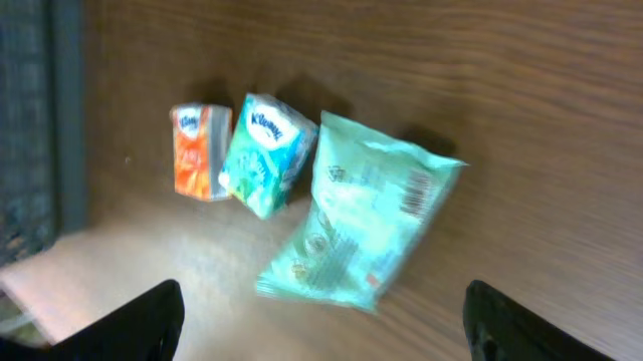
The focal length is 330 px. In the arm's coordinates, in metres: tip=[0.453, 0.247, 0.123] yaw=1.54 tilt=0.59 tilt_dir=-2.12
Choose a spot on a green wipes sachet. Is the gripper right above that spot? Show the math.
Green wipes sachet: pixel (383, 182)
Going straight down, the gripper lands at: (406, 222)
Offset right in the image ≈ -0.012 m
Offset up in the image ≈ 0.022 m
Image right, in the arm's axes = (cos(yaw), sin(yaw)) = (cos(1.54), sin(1.54)) = (0.031, 1.000)
Image up, in the arm's axes = (-sin(yaw), cos(yaw)) = (-1.000, 0.031)
Move = offset right * image right + offset up * image up = -0.012 * (0.031, 1.000) + 0.022 * (-1.000, 0.031) = (-0.022, -0.011) m
Goal = tip + move = (0.453, 0.247) + (-0.022, -0.011) = (0.431, 0.236) m
Length of the move = sqrt((-0.022)^2 + (-0.011)^2) = 0.025 m
Lined up (within 0.02 m)? 0.025 >= 0.02, so no
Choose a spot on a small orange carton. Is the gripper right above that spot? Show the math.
Small orange carton: pixel (202, 121)
Going straight down, the gripper lands at: (406, 222)
Offset right in the image ≈ -0.163 m
Offset up in the image ≈ 0.055 m
Image right, in the arm's axes = (cos(yaw), sin(yaw)) = (cos(1.54), sin(1.54)) = (0.031, 1.000)
Image up, in the arm's axes = (-sin(yaw), cos(yaw)) = (-1.000, 0.031)
Move = offset right * image right + offset up * image up = -0.163 * (0.031, 1.000) + 0.055 * (-1.000, 0.031) = (-0.060, -0.161) m
Goal = tip + move = (0.453, 0.247) + (-0.060, -0.161) = (0.393, 0.086) m
Length of the move = sqrt((-0.060)^2 + (-0.161)^2) = 0.172 m
Lined up (within 0.02 m)? 0.172 >= 0.02, so no
